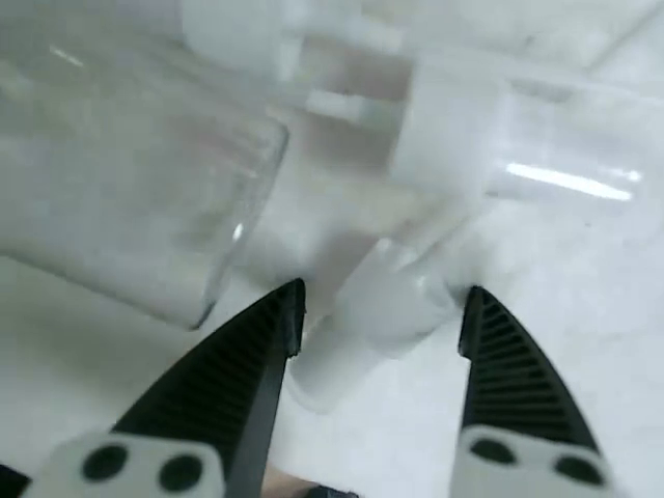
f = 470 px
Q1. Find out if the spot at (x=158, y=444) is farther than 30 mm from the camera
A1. Yes.

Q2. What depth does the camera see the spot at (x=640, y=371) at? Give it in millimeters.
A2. 143

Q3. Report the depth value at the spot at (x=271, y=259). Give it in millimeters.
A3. 134

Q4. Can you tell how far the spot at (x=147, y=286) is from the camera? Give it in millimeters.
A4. 139

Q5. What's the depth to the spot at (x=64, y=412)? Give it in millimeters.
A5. 172

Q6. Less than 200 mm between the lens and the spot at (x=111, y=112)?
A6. Yes.

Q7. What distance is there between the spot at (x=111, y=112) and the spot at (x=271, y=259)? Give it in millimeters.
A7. 55

